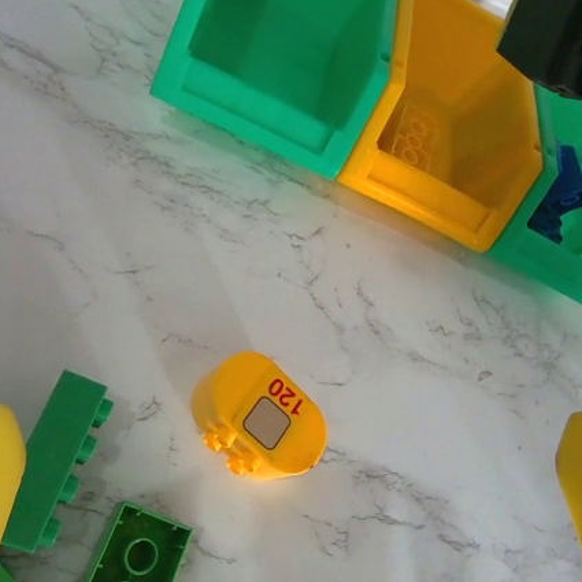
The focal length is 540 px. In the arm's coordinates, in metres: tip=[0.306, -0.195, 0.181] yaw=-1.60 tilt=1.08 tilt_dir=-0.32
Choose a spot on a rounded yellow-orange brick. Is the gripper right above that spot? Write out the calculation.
Rounded yellow-orange brick: pixel (260, 416)
Where the gripper would land: (105, 501)
Error right in the image ~ 0.057 m
Error up in the image ~ 0.037 m
Image right, in the arm's axes = (cos(yaw), sin(yaw)) = (cos(-1.60), sin(-1.60)) = (-0.029, -1.000)
Image up, in the arm's axes = (-sin(yaw), cos(yaw)) = (1.000, -0.029)
Move = error right * image right + error up * image up = 0.057 * (-0.029, -1.000) + 0.037 * (1.000, -0.029) = (0.035, -0.058) m
Target = tip + move = (0.306, -0.195) + (0.035, -0.058) = (0.341, -0.253) m
Distance to move = sqrt(0.035**2 + (-0.058)**2) = 0.068 m
Lined up (within 0.02 m)? 0.068 >= 0.02, so no
